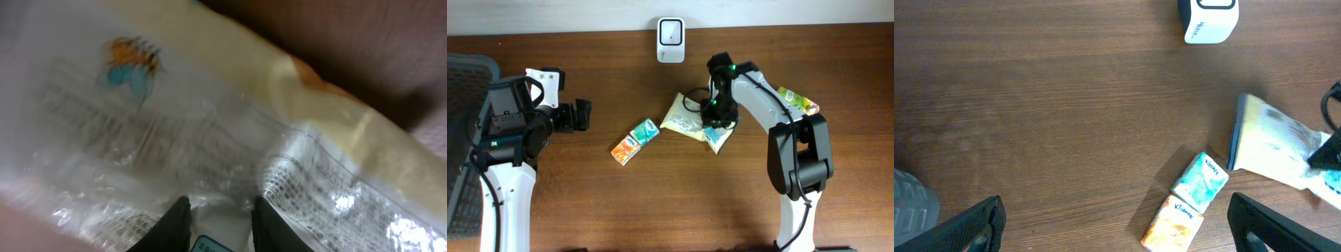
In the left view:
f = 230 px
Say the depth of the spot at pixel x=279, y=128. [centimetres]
11.4

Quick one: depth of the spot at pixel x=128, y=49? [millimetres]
116

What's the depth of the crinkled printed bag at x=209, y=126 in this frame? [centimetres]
12.1

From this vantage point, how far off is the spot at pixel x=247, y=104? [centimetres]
11.5

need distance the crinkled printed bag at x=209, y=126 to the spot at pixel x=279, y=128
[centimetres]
3.7

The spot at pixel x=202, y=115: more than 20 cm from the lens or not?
No.

